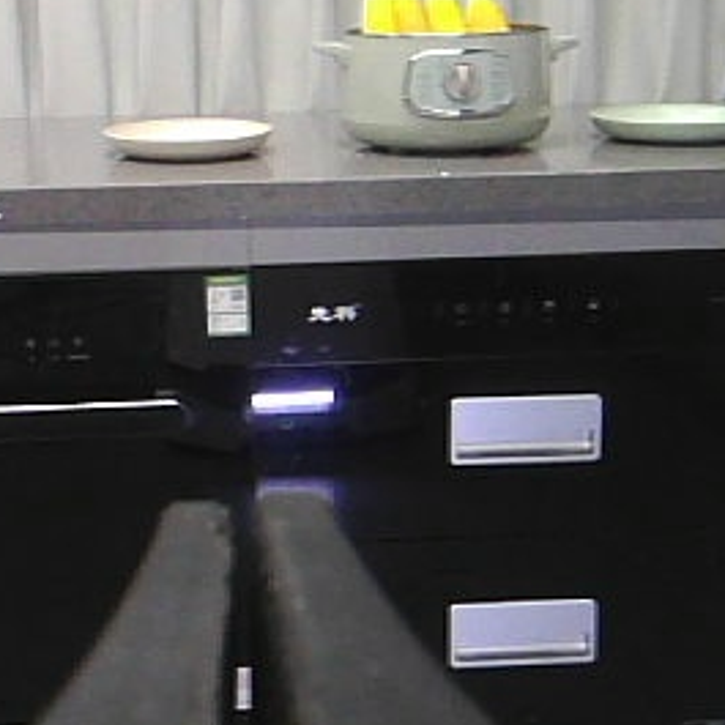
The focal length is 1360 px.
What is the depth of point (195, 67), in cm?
197.3
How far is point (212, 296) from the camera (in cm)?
139.2
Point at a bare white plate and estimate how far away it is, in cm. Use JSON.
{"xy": [187, 135], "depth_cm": 162.0}
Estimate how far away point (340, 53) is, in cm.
155.4
